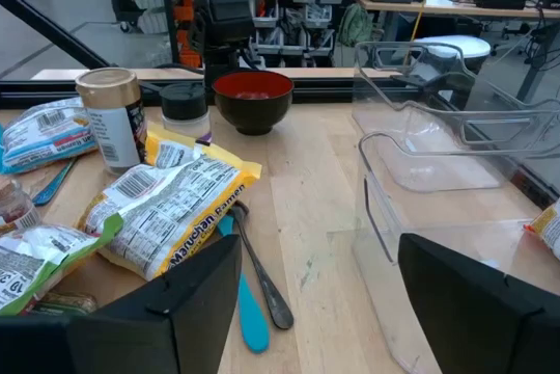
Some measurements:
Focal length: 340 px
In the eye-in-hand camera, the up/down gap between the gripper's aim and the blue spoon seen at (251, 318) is 12.4 cm down.
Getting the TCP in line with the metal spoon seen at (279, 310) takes 1.7 cm to the left and 12.4 cm down.
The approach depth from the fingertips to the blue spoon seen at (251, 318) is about 10.6 cm.
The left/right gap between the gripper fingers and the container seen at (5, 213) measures 25.5 cm to the left.
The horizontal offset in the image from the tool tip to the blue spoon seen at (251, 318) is 3.8 cm to the left.
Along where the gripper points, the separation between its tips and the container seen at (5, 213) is 16.5 cm.
